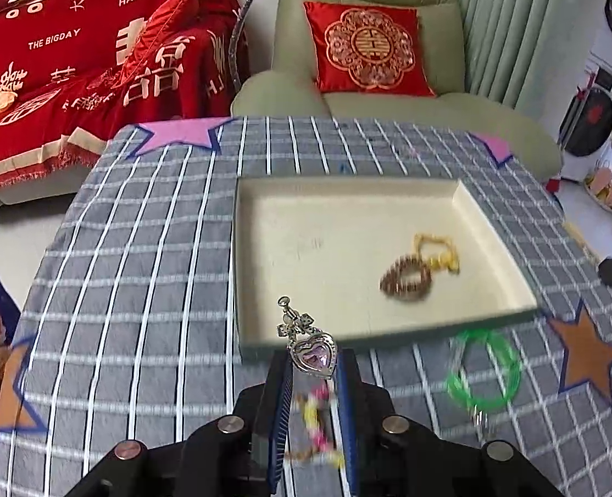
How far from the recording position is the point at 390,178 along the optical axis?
406 mm

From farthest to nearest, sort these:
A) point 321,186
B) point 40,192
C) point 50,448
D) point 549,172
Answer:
1. point 40,192
2. point 549,172
3. point 321,186
4. point 50,448

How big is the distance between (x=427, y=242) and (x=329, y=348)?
274 mm

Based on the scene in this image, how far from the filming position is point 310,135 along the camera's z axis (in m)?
0.529

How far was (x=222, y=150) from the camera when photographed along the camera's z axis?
0.476m

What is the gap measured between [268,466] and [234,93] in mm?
987

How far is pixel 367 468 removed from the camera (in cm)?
6.0

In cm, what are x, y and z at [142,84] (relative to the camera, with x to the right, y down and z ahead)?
(-45.3, -46.3, 78.5)

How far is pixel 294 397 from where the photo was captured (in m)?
0.239

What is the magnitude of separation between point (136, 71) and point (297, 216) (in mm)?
800

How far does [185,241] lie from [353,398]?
11.80 inches

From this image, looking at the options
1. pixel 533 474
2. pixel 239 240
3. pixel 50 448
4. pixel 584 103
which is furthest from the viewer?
pixel 584 103

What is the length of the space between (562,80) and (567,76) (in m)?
0.039

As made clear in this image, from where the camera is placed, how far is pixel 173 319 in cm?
27.8

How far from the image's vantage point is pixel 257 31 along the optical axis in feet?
4.474

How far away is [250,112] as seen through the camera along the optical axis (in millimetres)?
729

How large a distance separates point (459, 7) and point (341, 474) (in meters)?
1.640

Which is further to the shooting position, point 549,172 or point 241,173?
point 549,172

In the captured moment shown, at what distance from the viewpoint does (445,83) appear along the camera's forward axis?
3.762ft

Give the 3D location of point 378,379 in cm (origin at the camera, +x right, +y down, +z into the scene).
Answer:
(5.8, 10.5, 25.3)

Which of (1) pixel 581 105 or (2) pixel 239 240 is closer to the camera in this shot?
(2) pixel 239 240

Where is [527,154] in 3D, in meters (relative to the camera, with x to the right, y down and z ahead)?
(0.630, -0.282, 0.797)

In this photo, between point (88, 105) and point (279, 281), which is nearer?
point (279, 281)
